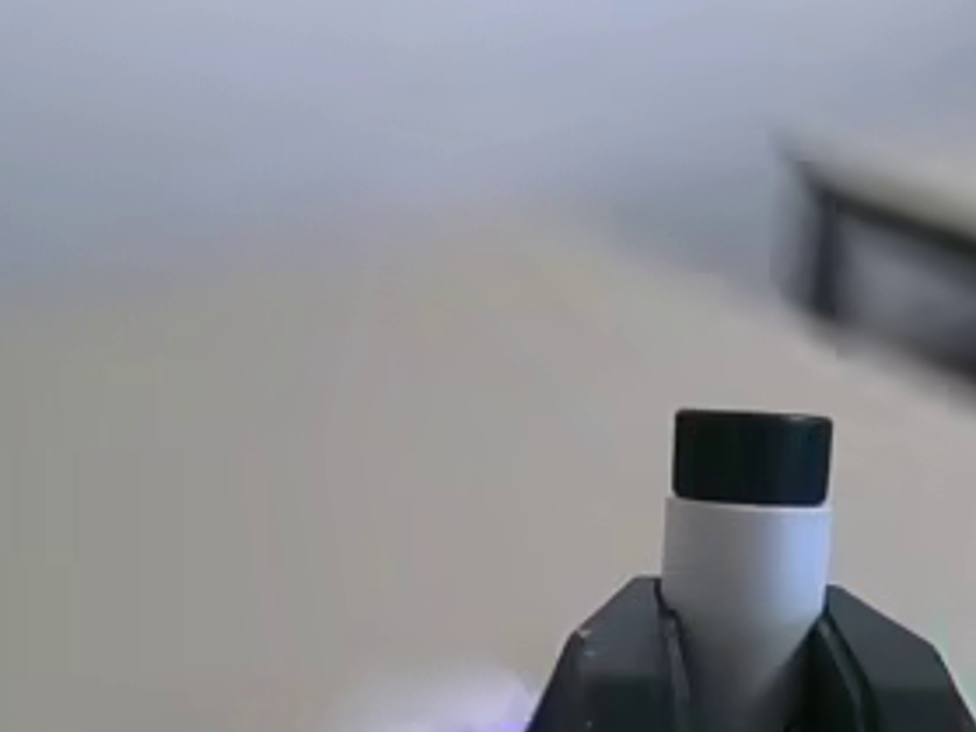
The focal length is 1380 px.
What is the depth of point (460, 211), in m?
1.21
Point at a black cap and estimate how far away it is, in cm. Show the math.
Position in the image: (753, 457)
Edges: (673, 458), (830, 458)
Size in the image = 830 − 673 = 157 px
Physical size ≈ 1.4 cm
Distance from the camera = focal length × physical size ÷ size in the image = 1380 × 1.4 ÷ 157 = 12.3 cm
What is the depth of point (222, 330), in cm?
95.0
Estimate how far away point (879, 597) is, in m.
0.74
